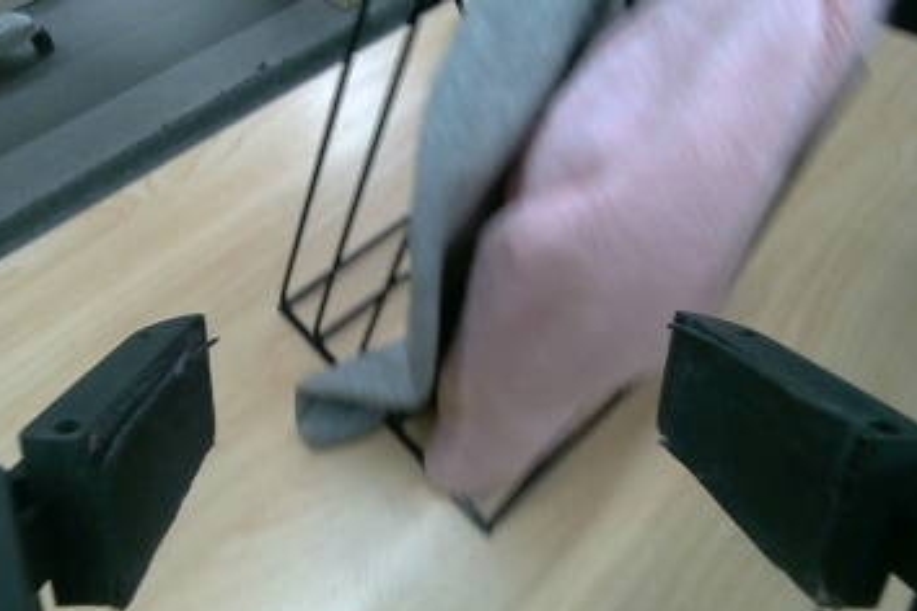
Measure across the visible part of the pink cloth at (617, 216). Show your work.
Actual span: about 5.8 cm
Opposite edges: (524, 162), (728, 280)
Span in the image = sqrt((728 - 524)^2 + (280 - 162)^2) = 236 px
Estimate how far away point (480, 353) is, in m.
0.178
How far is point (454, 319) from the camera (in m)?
0.192
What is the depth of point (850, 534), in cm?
6.3
